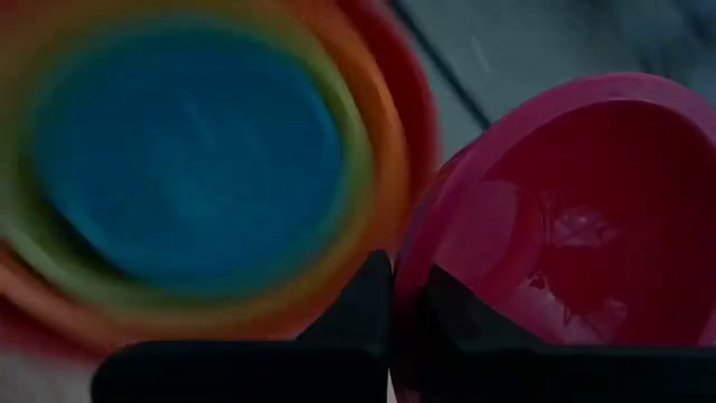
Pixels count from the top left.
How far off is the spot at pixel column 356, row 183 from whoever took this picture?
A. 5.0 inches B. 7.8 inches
B. 7.8 inches
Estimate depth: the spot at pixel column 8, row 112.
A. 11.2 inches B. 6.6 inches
B. 6.6 inches
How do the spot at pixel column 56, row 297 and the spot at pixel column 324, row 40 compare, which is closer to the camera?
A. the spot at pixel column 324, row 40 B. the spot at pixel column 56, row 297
B. the spot at pixel column 56, row 297
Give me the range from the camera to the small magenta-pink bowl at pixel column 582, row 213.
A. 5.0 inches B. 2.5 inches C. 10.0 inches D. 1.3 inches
A. 5.0 inches
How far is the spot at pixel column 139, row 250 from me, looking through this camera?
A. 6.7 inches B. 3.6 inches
A. 6.7 inches
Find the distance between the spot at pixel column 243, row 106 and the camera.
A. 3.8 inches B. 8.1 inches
B. 8.1 inches
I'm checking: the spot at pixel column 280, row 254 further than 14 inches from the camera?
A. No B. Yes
A. No
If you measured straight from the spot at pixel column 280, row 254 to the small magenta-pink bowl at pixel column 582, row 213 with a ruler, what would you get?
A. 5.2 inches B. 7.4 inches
A. 5.2 inches
